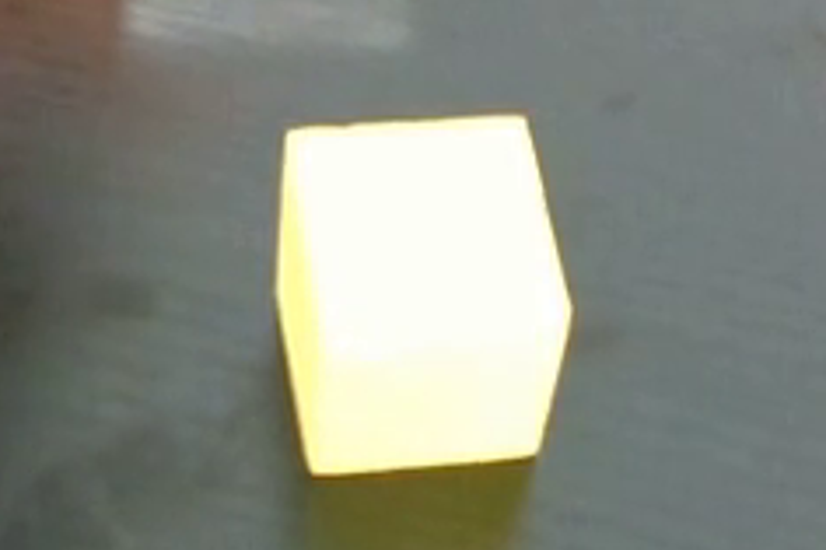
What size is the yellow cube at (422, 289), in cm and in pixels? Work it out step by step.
Physical size ≈ 5.0 cm
Edges: (412, 124), (433, 463)
Size in the image = √((433 − 412)² + (463 − 124)²) = 340 px
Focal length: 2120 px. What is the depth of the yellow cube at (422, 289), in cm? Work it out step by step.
Distance from the camera = focal length × physical size ÷ size in the image = 2120 × 5.0 ÷ 340 = 31.2 cm
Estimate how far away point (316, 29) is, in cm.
36.4
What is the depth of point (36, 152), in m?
0.343
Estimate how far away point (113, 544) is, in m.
0.308
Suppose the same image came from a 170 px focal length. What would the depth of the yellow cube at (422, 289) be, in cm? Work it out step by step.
Distance from the camera = focal length × physical size ÷ size in the image = 170 × 5.0 ÷ 340 = 2.5 cm
